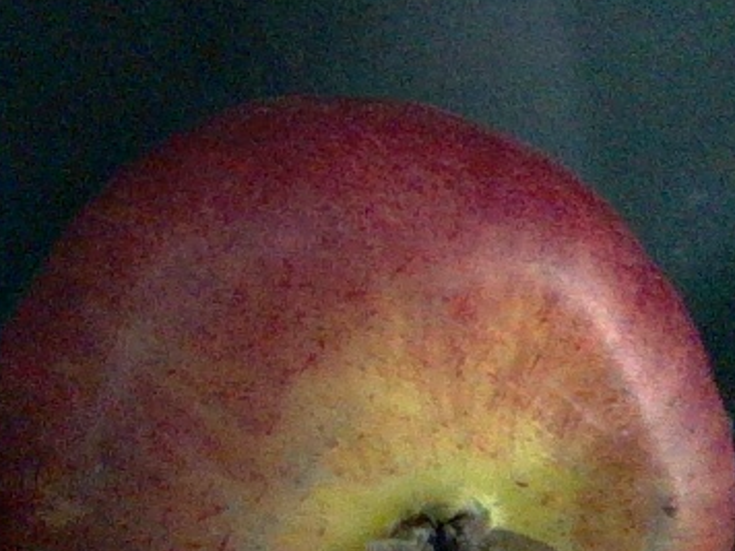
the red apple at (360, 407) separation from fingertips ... 3.9 centimeters
